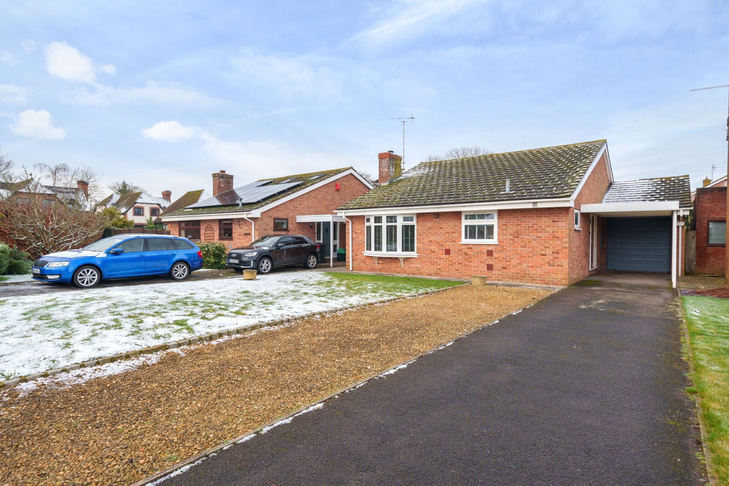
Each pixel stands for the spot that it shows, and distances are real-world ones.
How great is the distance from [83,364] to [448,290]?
27.8 ft

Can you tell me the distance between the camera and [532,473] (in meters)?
2.58

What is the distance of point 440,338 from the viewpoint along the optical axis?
593 centimetres

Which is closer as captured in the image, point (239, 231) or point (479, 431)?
point (479, 431)

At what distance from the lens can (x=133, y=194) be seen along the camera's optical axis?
53.4 meters

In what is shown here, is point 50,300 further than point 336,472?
Yes

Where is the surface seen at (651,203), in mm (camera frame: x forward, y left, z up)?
(11758, -8764, 1197)

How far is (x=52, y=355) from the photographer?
4.79 meters

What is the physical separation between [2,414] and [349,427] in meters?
3.05

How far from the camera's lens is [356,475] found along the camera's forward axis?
2.56 meters

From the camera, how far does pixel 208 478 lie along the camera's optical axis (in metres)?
2.51

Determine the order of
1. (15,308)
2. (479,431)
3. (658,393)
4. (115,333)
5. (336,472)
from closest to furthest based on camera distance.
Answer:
1. (336,472)
2. (479,431)
3. (658,393)
4. (115,333)
5. (15,308)

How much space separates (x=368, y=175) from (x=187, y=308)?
4559 centimetres

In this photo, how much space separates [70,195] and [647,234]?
27136 millimetres

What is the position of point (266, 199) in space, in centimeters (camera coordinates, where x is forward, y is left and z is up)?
(1862, 475, 212)

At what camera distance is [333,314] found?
24.6ft

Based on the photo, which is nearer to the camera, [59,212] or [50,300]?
[50,300]

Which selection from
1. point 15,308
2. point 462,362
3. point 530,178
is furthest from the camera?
point 530,178

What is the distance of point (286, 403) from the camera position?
364 cm

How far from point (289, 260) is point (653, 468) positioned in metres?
14.1

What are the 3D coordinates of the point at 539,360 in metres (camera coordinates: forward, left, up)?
(4.91, -2.23, -1.50)

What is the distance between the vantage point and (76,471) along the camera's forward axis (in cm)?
257

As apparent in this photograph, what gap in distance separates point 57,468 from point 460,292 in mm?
9224
